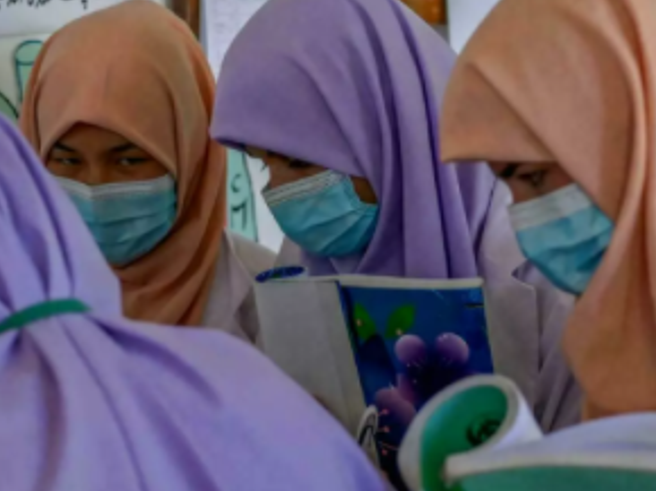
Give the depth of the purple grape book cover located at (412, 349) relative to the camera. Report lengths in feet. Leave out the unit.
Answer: 5.5
